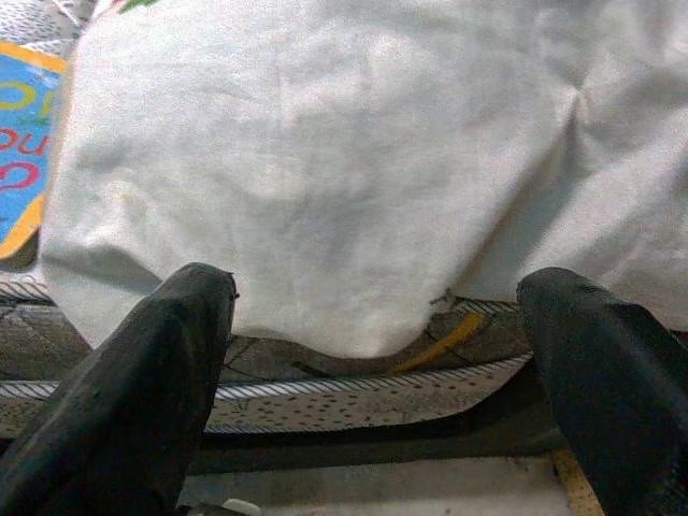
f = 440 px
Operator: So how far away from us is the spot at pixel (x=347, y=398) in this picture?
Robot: about 13.6 inches
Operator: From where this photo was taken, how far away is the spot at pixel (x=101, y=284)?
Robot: about 8.8 inches
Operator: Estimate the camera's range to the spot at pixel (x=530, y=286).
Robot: about 4.0 inches
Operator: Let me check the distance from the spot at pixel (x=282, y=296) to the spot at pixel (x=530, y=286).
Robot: about 5.1 inches
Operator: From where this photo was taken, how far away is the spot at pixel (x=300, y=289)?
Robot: about 8.1 inches
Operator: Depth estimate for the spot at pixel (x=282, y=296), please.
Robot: about 8.1 inches
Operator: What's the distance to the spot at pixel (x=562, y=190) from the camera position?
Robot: about 7.7 inches
